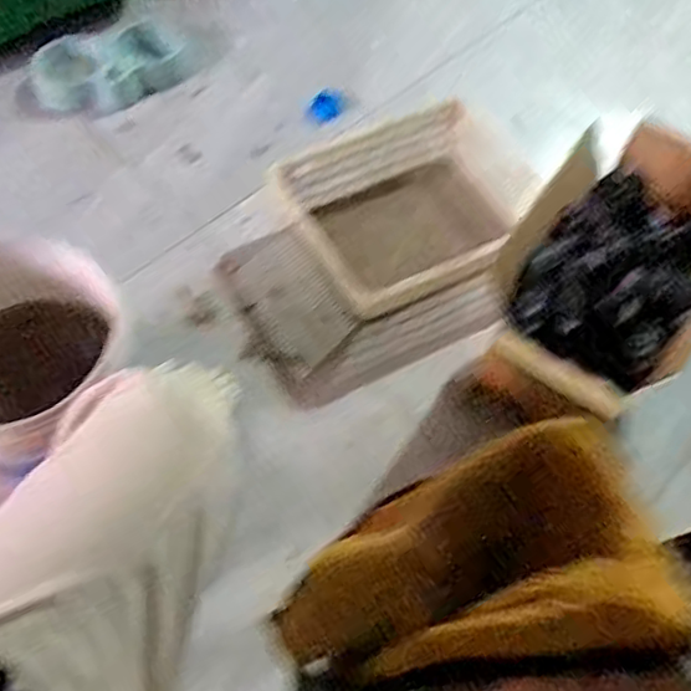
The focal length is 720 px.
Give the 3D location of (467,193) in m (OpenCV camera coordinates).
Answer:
(0.216, -0.271, 1.282)

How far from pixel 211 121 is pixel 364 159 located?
1.052 ft

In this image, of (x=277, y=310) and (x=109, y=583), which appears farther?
(x=277, y=310)

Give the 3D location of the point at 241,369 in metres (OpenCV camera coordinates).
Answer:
(-0.161, 0.037, 1.097)

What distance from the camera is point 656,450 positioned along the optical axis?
1.085 m

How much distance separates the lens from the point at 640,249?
88.3 cm

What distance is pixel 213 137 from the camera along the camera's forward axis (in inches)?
52.18

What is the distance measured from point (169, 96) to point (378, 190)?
460 millimetres

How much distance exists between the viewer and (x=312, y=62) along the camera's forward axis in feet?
5.731

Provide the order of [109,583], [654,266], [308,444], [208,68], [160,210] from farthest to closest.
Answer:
[208,68]
[160,210]
[308,444]
[654,266]
[109,583]

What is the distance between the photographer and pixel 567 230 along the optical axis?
939mm

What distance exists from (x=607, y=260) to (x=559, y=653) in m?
0.731

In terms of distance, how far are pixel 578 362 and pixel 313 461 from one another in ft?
1.285

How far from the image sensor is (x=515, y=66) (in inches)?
59.13

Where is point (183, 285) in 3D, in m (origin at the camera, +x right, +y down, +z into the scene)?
(-0.270, -0.100, 1.177)

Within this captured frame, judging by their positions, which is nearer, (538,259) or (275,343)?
(538,259)

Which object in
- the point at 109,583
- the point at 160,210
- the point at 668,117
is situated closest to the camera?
the point at 109,583

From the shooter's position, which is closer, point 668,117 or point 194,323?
point 194,323

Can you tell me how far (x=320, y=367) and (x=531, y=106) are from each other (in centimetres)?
74.9

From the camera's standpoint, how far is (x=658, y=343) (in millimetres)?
878

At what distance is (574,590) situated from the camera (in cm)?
23.9

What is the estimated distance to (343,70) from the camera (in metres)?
1.763

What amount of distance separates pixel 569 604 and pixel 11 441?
67.1 centimetres
